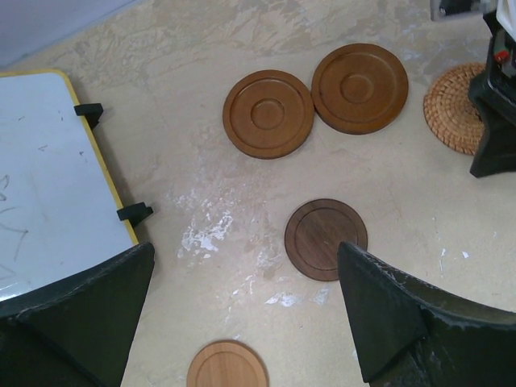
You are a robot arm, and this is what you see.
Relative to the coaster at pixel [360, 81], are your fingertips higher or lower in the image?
Lower
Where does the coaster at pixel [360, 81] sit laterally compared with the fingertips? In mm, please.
Right by 126mm
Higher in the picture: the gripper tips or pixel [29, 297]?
The gripper tips
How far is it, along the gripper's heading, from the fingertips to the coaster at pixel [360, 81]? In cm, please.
Roughly 26.3cm
